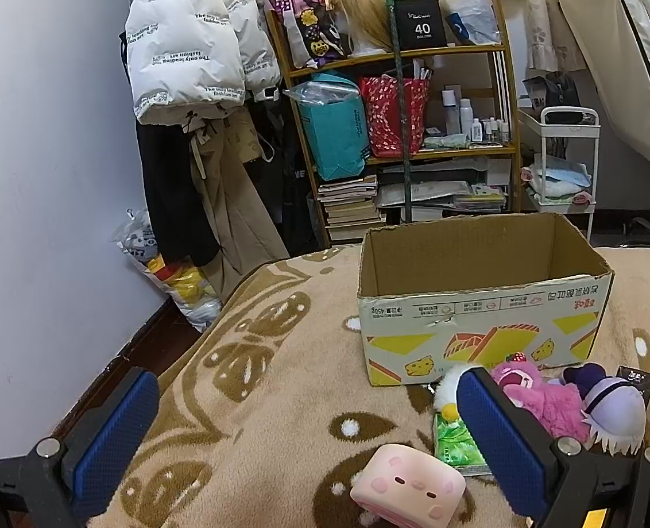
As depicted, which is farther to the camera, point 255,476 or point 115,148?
point 115,148

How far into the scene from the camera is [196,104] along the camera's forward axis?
70.6cm

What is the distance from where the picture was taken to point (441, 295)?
11.05 inches

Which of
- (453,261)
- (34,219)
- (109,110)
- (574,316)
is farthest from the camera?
(109,110)

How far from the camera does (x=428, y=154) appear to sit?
1029 millimetres

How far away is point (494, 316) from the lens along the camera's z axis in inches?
11.13

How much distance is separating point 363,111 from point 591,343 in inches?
36.03

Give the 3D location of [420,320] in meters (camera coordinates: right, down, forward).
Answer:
(0.083, 0.048, 0.297)

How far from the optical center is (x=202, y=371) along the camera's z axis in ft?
1.432

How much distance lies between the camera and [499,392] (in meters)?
0.089

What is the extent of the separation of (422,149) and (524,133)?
1.185ft

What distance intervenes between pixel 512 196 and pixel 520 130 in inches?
8.94

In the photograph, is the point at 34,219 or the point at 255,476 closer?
the point at 255,476

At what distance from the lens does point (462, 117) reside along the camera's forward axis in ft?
3.430

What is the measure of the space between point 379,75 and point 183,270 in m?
0.878

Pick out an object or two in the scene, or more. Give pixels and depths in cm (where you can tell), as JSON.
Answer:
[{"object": "pink squishy cube", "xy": [409, 490], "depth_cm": 20.3}, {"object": "purple-and-white plush doll", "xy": [612, 410]}, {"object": "wooden shelf", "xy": [467, 152], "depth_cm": 99.8}, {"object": "green tissue pack", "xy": [451, 440], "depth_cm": 25.0}, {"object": "open cardboard box", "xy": [479, 319], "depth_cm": 28.6}, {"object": "pink plush bear", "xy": [544, 400], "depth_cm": 22.8}]

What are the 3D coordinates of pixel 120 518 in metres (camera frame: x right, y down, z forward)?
(-0.202, 0.257, 0.242)

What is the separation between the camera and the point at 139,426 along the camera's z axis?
8.4cm
